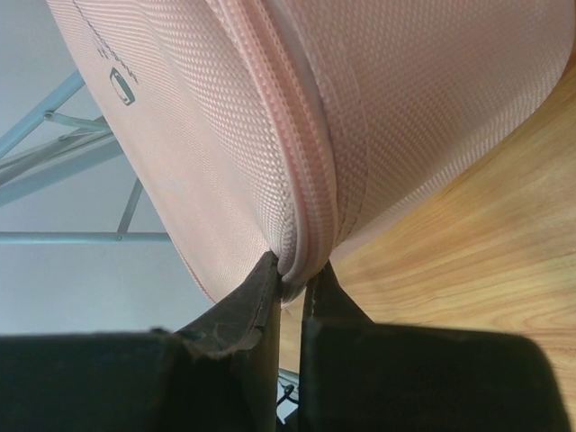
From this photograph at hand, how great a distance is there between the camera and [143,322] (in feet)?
2.96

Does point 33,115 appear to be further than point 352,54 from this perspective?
Yes

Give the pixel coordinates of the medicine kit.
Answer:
(226,108)

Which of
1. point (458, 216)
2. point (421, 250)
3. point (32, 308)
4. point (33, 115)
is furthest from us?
point (32, 308)

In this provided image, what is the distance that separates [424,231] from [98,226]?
0.51m

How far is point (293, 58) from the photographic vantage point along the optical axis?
0.258ft

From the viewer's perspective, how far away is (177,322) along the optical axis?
91.7 cm

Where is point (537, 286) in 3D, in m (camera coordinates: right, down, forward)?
(0.112, 0.032, 0.166)

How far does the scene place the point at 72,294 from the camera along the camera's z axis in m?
0.88

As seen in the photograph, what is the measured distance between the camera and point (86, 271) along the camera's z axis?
2.959ft

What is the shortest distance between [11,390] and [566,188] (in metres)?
0.16

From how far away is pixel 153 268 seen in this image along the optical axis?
937mm

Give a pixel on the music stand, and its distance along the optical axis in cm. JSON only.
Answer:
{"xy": [28, 171], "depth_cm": 46.5}

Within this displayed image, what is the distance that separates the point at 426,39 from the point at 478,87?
0.075 feet

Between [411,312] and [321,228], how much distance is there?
201mm

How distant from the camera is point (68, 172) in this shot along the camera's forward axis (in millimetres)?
469

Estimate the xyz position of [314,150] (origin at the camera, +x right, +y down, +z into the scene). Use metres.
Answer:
(0.006, -0.014, 0.085)

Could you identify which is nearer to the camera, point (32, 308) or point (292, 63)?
point (292, 63)

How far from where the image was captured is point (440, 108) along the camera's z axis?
97 millimetres
